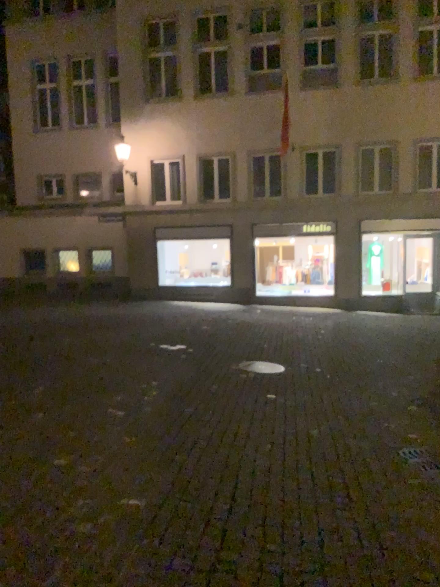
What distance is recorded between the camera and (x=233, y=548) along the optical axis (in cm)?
279

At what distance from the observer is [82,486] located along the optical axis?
3.44 metres

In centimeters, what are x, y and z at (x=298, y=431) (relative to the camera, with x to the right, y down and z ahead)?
(78, 142, 483)

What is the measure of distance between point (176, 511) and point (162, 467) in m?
0.69

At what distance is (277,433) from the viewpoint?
4.75 m

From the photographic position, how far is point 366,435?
4738 millimetres

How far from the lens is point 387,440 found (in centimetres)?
463

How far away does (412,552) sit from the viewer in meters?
2.78

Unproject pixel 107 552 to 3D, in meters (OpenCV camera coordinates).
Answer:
(-0.61, 1.45, 2.69)

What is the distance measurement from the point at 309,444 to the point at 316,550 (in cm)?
171

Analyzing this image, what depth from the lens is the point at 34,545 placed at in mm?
2715

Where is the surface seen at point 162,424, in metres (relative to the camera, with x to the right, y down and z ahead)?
(-0.56, 1.36, 4.88)

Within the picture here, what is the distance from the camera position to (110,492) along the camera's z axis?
3359 millimetres

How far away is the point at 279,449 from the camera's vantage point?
14.2 ft
